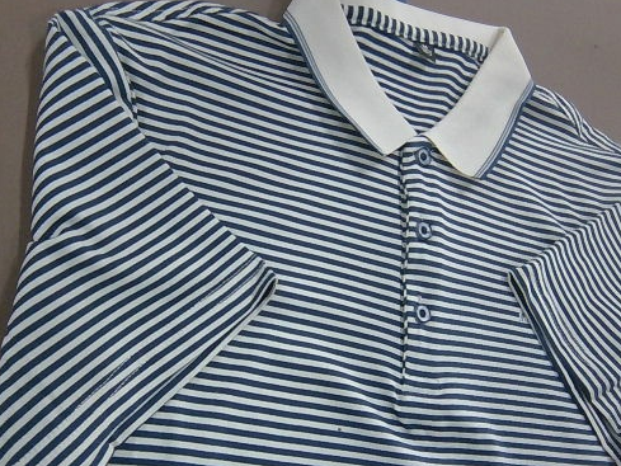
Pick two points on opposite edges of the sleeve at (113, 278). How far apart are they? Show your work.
Real size ≈ 12.0 cm
Edges: (21, 265), (268, 302)
Size in pixels = √((268 - 21)² + (302 - 265)²) = 250 px
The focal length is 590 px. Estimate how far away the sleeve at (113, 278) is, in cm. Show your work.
Depth = focal length × real size / size in pixels = 590 × 12.0 / 250 = 28.3 cm
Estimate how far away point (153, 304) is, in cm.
28.4
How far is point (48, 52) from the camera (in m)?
0.29
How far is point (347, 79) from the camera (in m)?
0.36
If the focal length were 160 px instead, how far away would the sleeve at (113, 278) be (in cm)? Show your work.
Depth = focal length × real size / size in pixels = 160 × 12.0 / 250 = 7.7 cm
